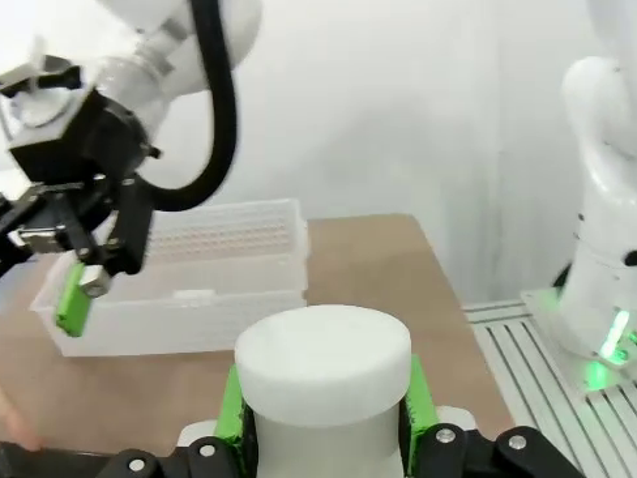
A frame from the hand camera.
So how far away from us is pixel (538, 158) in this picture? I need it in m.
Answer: 1.306 m
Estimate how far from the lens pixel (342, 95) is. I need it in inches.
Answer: 49.1 in
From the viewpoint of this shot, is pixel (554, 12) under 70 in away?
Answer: yes
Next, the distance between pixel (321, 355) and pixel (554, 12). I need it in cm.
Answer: 138.1 cm
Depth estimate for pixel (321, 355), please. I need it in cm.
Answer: 11.8 cm
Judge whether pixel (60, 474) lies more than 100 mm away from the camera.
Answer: yes
